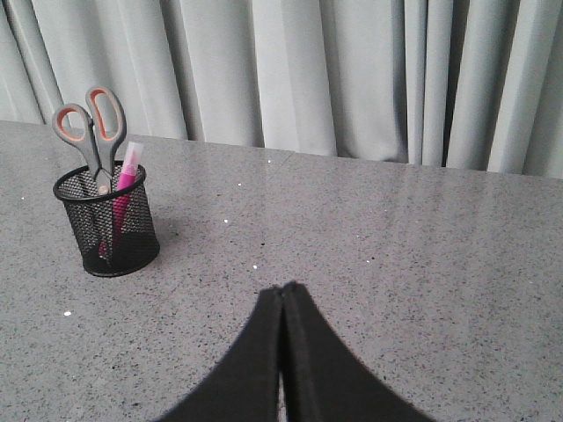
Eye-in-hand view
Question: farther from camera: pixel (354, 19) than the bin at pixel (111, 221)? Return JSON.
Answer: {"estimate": true}

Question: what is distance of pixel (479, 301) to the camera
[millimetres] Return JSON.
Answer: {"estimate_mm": 397}

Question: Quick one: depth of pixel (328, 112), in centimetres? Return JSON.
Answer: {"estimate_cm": 69.2}

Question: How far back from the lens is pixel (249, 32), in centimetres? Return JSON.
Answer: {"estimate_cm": 69.3}

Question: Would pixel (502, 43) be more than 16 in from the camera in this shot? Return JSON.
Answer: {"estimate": true}

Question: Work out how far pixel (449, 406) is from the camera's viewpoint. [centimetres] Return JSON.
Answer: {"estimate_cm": 30.7}

